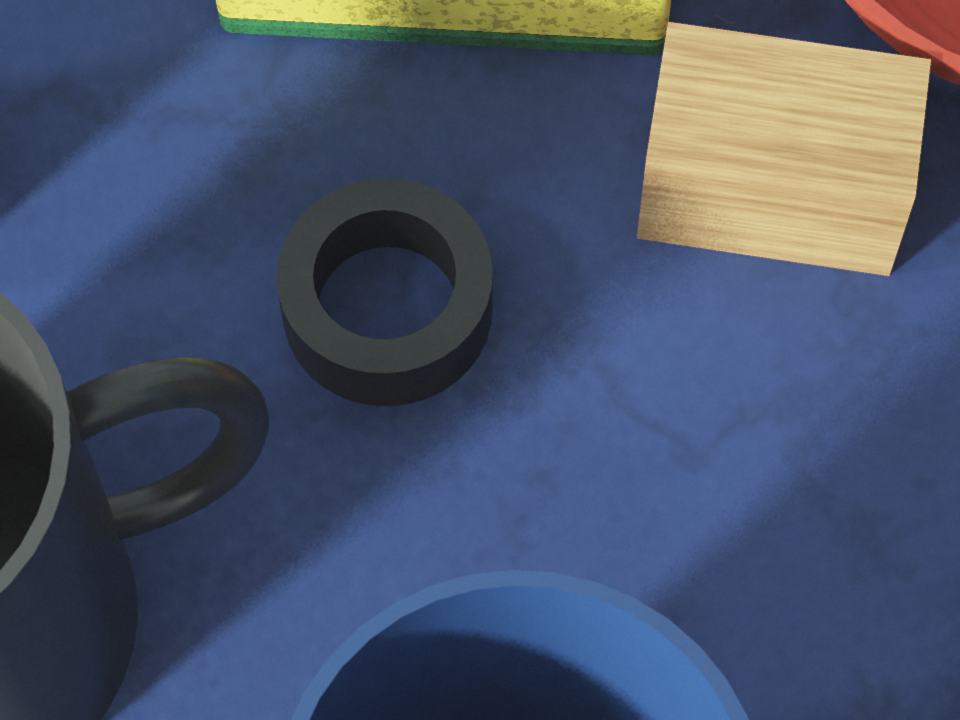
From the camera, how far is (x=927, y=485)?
22.91 inches

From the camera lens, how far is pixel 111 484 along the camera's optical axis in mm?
582

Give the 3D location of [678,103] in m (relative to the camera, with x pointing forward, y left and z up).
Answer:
(0.575, -0.044, 0.057)

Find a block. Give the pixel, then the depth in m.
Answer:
[783, 148], 0.571 m

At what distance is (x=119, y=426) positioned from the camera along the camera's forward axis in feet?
1.929

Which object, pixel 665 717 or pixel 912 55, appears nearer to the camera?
pixel 665 717

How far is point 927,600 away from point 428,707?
128 mm

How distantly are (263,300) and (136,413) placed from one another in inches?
4.20

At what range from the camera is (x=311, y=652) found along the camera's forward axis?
1.859ft

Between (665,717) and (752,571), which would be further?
(752,571)

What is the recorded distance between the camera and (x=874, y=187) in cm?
56.7

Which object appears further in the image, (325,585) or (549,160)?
(549,160)

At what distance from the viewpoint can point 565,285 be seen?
0.602 meters

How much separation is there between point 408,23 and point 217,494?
0.134 meters

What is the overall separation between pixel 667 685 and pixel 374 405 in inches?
5.30

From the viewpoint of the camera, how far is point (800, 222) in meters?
0.586

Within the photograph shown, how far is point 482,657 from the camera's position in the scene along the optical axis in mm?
495

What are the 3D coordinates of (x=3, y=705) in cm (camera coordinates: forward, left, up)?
(50.9, 9.3, -6.8)
